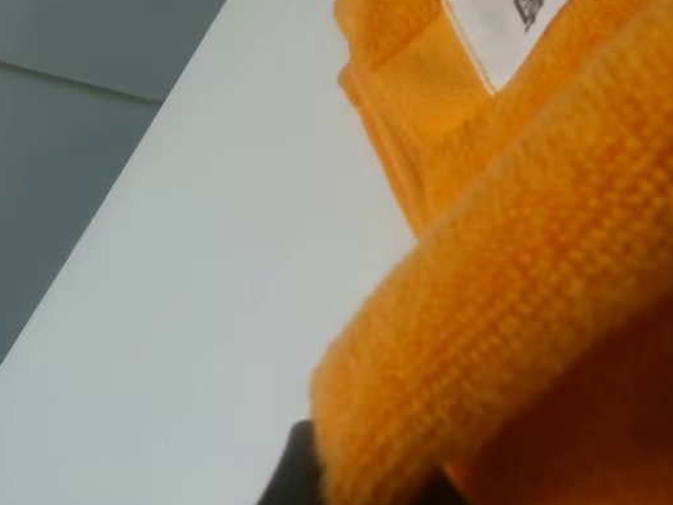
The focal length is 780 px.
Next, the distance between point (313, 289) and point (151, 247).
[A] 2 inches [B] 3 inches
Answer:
B
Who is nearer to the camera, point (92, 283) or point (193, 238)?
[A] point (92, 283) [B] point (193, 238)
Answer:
B
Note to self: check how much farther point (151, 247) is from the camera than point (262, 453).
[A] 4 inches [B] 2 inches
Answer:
B
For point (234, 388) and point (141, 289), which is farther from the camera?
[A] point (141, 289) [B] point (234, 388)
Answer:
A
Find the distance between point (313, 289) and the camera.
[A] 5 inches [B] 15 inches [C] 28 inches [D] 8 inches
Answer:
D
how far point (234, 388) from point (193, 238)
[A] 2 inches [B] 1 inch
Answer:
A
